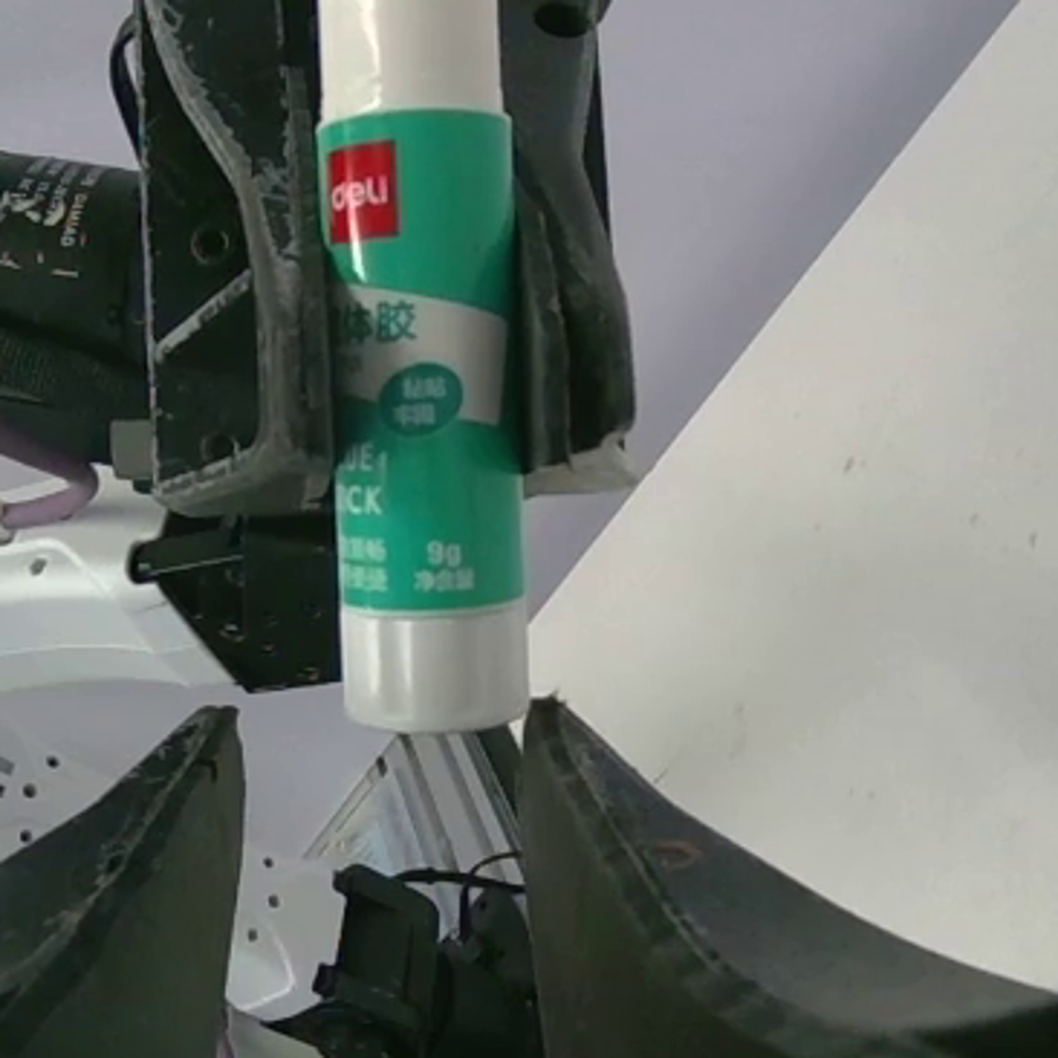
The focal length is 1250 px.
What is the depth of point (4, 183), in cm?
26.9
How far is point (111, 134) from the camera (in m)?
0.694
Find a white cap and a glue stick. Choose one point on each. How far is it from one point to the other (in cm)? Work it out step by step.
White cap: pixel (411, 1), depth ≈ 11.5 cm
Glue stick: pixel (420, 221), depth ≈ 11.6 cm
Difference in the image plane ≈ 2.0 cm
Depth difference = 11.6 - 11.5 = 0.1 cm
Straight-line distance = √(difference in the image plane² + depth difference²) = √(2.0² + 0.1²) = 2.0 cm
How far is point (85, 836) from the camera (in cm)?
10.0
